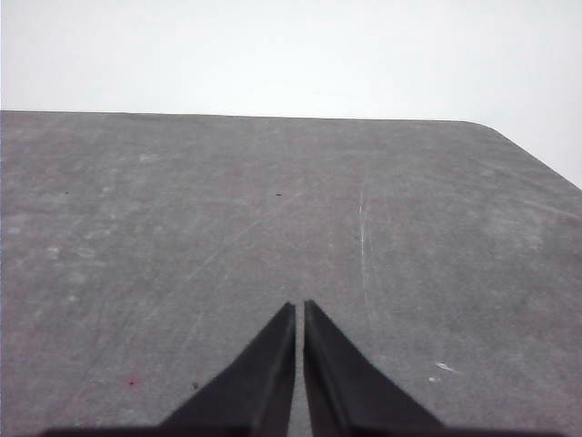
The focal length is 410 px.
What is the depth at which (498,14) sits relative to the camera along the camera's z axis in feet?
2.056

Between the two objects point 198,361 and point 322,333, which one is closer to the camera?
point 322,333

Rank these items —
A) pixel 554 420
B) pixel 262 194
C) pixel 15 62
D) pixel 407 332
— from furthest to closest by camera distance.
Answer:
pixel 15 62 → pixel 262 194 → pixel 407 332 → pixel 554 420

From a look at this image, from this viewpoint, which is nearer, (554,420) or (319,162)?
(554,420)

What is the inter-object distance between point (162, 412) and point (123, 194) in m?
0.276

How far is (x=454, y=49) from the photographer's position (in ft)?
2.140

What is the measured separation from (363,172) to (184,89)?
13.23 inches

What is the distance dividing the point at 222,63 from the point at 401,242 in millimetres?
429

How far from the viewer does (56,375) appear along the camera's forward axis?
24.5 cm

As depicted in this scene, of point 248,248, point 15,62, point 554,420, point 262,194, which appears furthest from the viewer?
point 15,62

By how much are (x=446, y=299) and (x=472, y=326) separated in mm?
29

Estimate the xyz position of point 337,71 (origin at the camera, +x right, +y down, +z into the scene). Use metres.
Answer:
(0.063, -0.234, 0.662)

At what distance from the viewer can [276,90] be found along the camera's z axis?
2.206ft

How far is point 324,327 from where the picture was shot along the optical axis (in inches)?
4.16

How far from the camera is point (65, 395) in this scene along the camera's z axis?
0.768 feet

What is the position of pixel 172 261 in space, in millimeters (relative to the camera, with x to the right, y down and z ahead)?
(-106, 37, 346)

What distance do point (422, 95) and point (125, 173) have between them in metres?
0.482

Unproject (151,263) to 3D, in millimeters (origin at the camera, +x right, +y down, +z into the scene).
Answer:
(-122, 38, 342)

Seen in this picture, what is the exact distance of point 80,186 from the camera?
0.455 meters

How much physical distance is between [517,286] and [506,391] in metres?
0.114

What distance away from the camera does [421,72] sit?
669mm

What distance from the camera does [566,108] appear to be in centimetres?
70.8

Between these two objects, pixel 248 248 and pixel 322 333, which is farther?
pixel 248 248
